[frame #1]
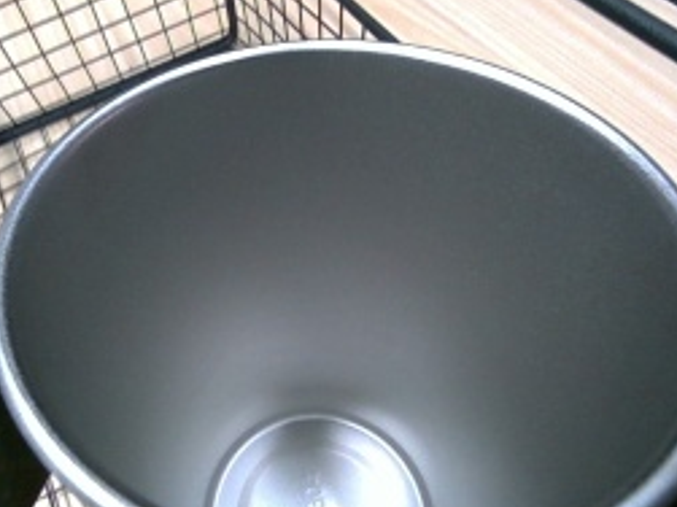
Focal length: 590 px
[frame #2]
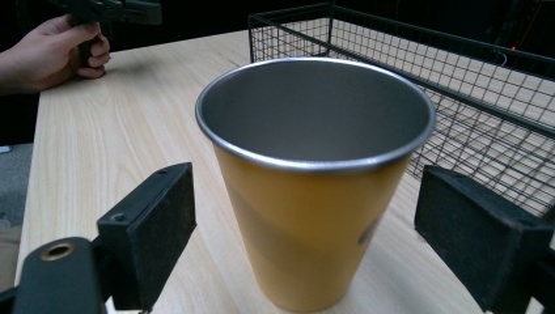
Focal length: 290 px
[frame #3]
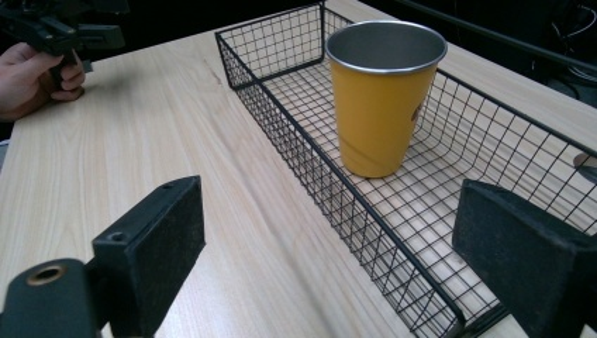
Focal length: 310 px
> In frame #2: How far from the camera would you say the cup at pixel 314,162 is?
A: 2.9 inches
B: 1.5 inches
A
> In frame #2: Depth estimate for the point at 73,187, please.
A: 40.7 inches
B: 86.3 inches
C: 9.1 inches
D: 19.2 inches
C
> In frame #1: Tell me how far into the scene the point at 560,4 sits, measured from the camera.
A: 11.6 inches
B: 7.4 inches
A
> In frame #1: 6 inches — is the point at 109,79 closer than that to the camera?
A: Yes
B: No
B
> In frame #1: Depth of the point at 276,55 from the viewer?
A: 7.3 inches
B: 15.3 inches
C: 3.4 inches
C
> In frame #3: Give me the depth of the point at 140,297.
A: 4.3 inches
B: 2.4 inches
B
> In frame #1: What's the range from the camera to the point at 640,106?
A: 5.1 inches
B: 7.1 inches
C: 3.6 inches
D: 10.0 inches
D
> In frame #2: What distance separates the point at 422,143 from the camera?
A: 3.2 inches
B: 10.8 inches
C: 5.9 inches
A
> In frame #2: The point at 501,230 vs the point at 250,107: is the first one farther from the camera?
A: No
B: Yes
A
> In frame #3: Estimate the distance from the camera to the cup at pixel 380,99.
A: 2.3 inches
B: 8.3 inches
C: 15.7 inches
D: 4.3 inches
B
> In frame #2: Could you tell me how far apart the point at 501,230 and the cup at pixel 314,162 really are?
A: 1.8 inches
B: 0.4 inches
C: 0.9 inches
A
